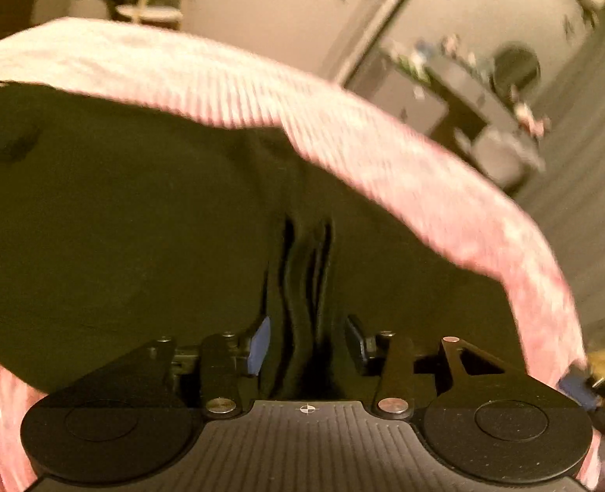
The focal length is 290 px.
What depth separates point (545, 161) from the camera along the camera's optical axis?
4.526 feet

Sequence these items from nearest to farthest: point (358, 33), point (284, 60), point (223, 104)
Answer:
point (223, 104)
point (358, 33)
point (284, 60)

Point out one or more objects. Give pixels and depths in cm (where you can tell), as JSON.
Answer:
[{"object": "pink ribbed bedcover", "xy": [384, 156], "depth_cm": 42.3}, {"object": "round mirror", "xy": [513, 67]}]

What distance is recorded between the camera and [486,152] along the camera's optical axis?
1334mm

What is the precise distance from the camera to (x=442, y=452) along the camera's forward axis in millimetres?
42

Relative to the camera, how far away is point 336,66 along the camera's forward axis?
148.9 centimetres

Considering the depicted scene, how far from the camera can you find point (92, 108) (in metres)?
0.220

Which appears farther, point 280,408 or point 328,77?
point 328,77

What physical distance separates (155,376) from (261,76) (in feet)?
1.501

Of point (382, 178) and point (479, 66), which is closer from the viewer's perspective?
point (382, 178)

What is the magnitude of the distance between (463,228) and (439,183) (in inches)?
3.92

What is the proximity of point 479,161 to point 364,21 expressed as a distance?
3.357 ft

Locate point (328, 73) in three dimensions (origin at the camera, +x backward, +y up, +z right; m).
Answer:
(-1.566, 1.053, 0.156)

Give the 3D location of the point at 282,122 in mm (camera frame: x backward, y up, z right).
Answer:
(-348, 156, -26)

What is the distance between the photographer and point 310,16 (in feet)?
4.429

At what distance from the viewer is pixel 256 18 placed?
1353 mm

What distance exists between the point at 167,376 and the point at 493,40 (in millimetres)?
2171

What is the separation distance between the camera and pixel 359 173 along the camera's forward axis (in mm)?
363
